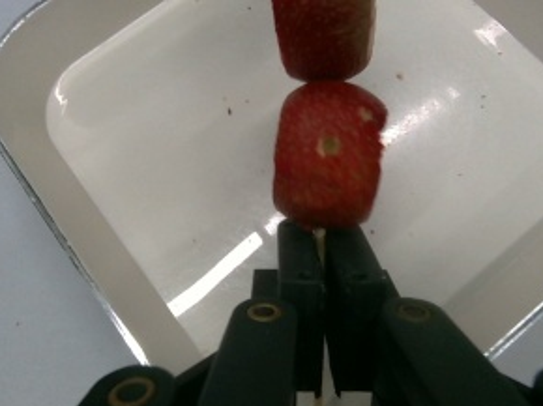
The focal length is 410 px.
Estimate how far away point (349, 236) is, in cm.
8.7
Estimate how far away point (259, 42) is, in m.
0.130
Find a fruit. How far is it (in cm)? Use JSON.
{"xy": [332, 118], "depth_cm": 7.3}
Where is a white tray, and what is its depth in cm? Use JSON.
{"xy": [137, 88], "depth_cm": 12.9}
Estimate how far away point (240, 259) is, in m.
0.115
